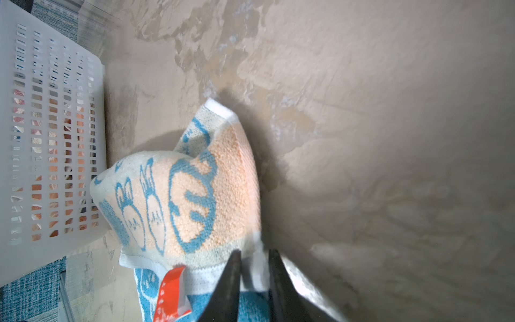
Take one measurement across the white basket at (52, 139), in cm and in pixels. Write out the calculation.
Physical size ~ 29.3 cm
Edges: (54, 29), (54, 260)
Size in the image = 260 - 29 = 231 px
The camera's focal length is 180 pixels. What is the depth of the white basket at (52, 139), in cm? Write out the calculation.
Distance = focal length * physical size / size in the image = 180 * 29.3 / 231 = 22.8 cm
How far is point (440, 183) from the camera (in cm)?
6.7
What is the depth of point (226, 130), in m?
0.111
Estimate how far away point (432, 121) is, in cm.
6.8
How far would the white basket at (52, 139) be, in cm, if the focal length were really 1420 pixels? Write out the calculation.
Distance = focal length * physical size / size in the image = 1420 * 29.3 / 231 = 180.1 cm
